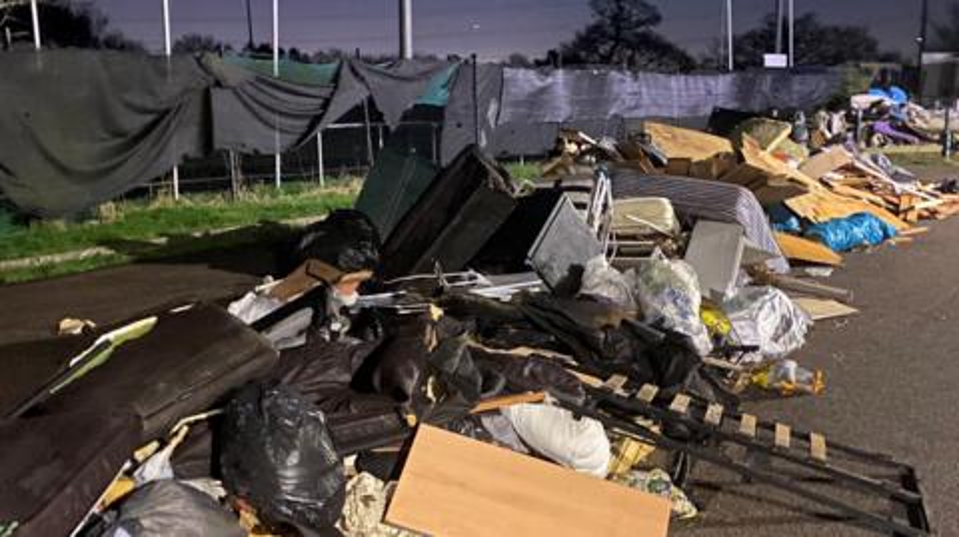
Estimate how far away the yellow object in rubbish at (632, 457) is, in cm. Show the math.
Edges: (612, 448), (655, 448)
True size ≈ 20.3 cm
Size in the image = 655 - 612 = 43 px
Focal length ≈ 1000 px
Distance from the camera = focal length × true size / size in the image = 1000 × 20.3 / 43 = 472.1 cm
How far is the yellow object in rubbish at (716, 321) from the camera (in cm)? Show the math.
Edges: (702, 303), (727, 336)
True size ≈ 27.1 cm
Size in the image = √((727 - 702)² + (336 - 303)²) = 41 px
Distance from the camera = focal length × true size / size in the image = 1000 × 27.1 / 41 = 661.0 cm
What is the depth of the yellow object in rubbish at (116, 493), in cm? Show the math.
Edges: (101, 502), (133, 478)
True size ≈ 14.6 cm
Size in the image = √((133 - 101)² + (502 - 478)²) = 40 px
Distance from the camera = focal length × true size / size in the image = 1000 × 14.6 / 40 = 365.0 cm
